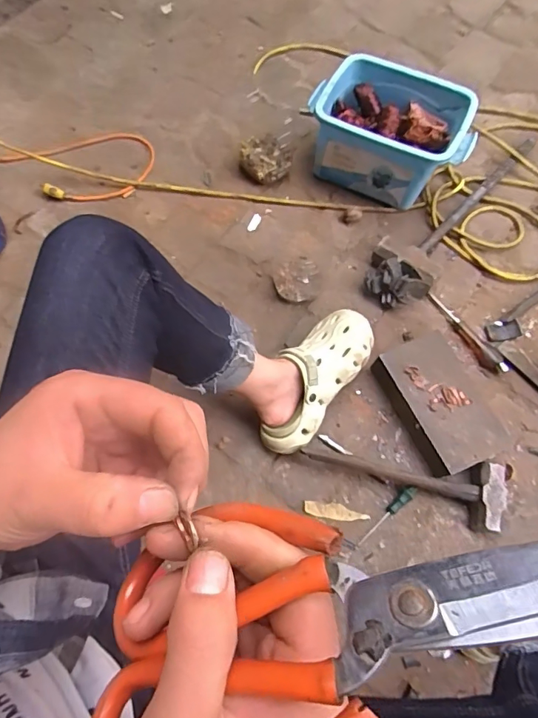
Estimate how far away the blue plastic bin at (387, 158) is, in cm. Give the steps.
Edges: (309, 98), (472, 153)
Real size across the line of sight ≈ 32.9 cm
Apparent size = sqrt((472 - 309)^2 + (153 - 98)^2) = 172 px
Focal length ≈ 460 px
Depth = focal length * real size / apparent size = 460 * 32.9 / 172 = 88.0 cm
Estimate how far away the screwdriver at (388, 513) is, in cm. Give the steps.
Edges: (357, 542), (416, 490)
Real size across the line of sight ≈ 12.3 cm
Apparent size = sqrt((416 - 357)^2 + (542 - 490)^2) = 79 px
Depth = focal length * real size / apparent size = 460 * 12.3 / 79 = 71.6 cm
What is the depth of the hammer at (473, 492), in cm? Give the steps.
Edges: (301, 453), (507, 479)
Real size across the line of sight ≈ 33.7 cm
Apparent size = sqrt((507 - 301)^2 + (479 - 453)^2) = 208 px
Depth = focal length * real size / apparent size = 460 * 33.7 / 208 = 74.5 cm
